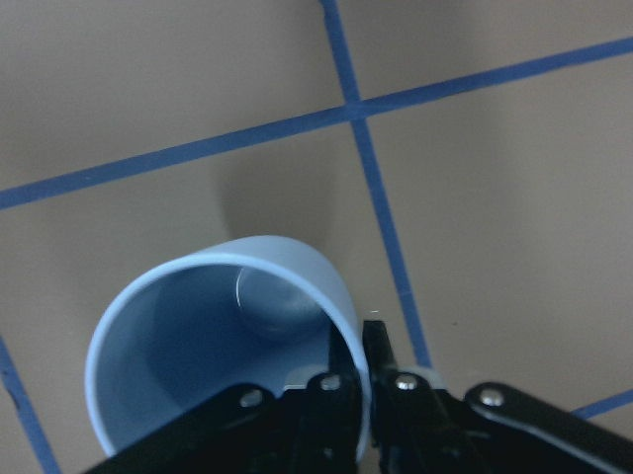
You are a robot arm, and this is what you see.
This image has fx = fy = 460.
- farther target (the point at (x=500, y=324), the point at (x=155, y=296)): the point at (x=500, y=324)
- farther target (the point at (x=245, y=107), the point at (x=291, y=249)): the point at (x=245, y=107)
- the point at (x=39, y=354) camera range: 26.6 cm
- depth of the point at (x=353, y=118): 27.0 cm
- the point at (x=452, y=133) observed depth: 28.0 cm
